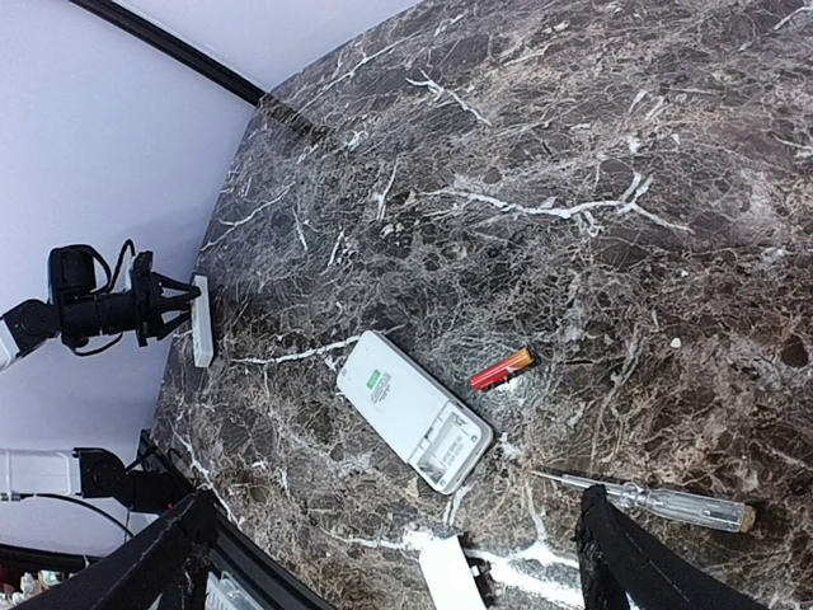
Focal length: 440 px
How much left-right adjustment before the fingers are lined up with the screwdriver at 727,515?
right 16.3 cm

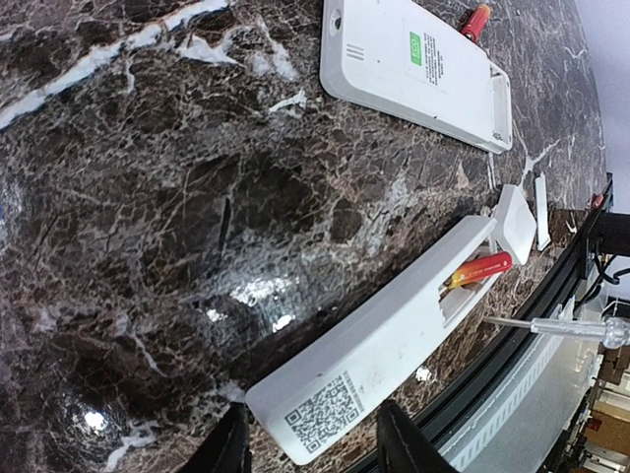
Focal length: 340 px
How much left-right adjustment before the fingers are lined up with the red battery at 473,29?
right 9.7 cm

